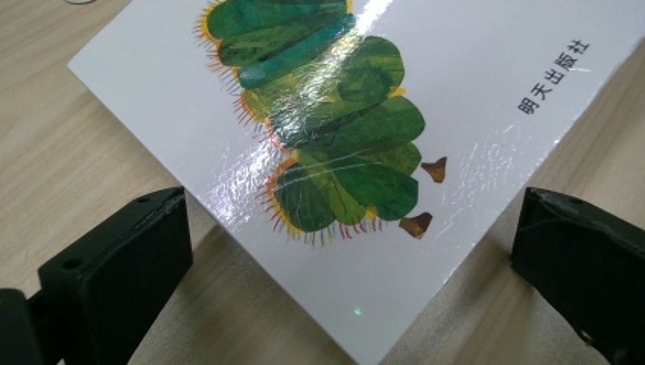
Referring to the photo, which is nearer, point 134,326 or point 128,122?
point 134,326

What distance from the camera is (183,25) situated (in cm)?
9.7

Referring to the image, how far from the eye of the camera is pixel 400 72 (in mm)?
85

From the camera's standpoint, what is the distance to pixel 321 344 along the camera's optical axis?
86mm

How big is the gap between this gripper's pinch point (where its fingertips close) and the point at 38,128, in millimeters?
113

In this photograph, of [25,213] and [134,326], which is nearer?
[134,326]

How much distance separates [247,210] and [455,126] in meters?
0.05

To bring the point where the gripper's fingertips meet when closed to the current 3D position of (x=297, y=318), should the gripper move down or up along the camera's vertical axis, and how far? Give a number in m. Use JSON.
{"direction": "down", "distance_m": 0.029}

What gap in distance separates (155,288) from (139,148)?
0.199ft

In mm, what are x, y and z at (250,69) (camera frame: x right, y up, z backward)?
(-20, 31, -90)

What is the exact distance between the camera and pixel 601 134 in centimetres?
11.3

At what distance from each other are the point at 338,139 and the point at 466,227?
3.6 cm

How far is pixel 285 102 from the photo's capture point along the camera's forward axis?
0.09 m

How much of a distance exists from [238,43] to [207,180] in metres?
0.04

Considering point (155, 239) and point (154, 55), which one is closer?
point (155, 239)

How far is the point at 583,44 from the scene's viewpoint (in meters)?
0.08

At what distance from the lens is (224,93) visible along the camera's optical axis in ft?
0.29

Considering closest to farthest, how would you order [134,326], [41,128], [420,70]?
[134,326] < [420,70] < [41,128]

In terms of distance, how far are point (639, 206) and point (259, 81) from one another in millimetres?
121

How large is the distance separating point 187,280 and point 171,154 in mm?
36

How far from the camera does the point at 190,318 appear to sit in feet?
0.29

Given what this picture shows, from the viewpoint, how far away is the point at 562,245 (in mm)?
70

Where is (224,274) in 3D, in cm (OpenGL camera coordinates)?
(-2.8, -2.6, -9.4)

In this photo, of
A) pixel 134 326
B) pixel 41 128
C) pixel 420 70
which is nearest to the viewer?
pixel 134 326

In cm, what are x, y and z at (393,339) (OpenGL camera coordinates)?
(1.5, -3.3, -6.9)

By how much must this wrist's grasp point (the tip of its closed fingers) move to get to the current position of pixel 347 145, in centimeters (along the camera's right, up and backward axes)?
(-0.3, 1.7, 3.2)

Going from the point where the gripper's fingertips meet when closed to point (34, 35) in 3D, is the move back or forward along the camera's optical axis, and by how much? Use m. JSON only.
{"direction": "forward", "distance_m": 0.021}
